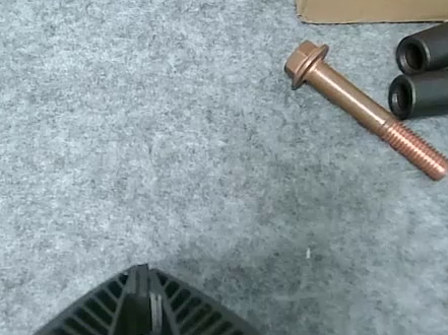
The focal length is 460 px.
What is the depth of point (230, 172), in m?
0.178
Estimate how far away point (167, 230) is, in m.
0.169
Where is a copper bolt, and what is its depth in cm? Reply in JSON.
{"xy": [306, 65], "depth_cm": 18.3}
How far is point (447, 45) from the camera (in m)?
0.187
